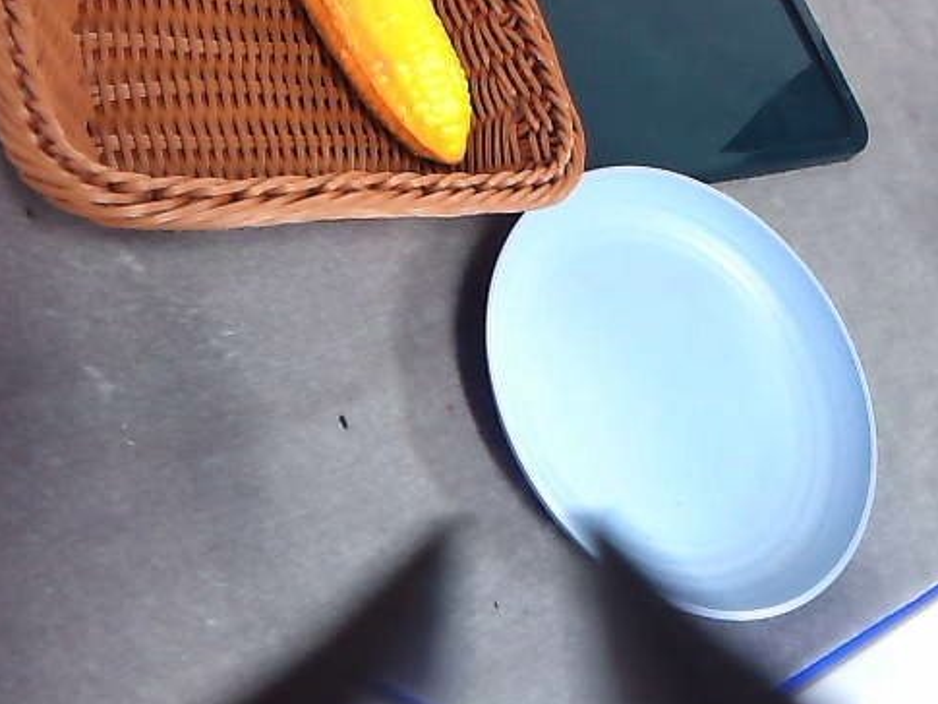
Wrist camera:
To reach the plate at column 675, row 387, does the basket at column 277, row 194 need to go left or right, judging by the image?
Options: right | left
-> right
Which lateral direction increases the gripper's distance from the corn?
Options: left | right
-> right
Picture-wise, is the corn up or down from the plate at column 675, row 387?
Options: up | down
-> up
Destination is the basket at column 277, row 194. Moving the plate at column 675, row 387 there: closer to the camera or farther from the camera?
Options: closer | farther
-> closer
